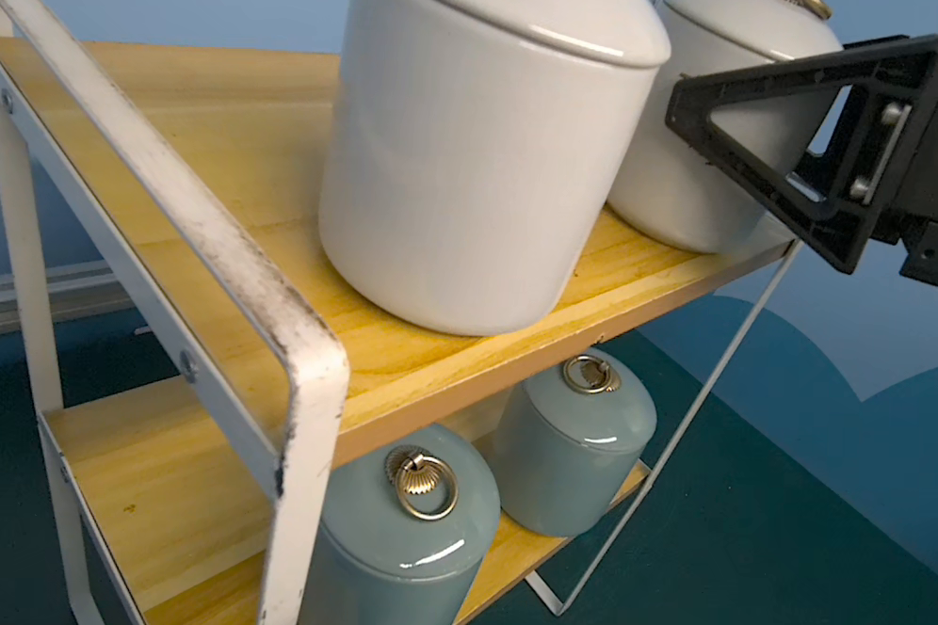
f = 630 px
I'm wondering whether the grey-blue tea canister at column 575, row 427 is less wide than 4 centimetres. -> no
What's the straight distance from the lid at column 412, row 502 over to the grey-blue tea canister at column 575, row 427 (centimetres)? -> roughly 10.0 centimetres
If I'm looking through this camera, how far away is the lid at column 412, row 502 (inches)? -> roughly 9.0 inches
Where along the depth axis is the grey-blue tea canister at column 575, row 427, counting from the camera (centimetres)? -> roughly 29.9 centimetres
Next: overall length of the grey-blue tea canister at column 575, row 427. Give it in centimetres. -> roughly 9.6 centimetres
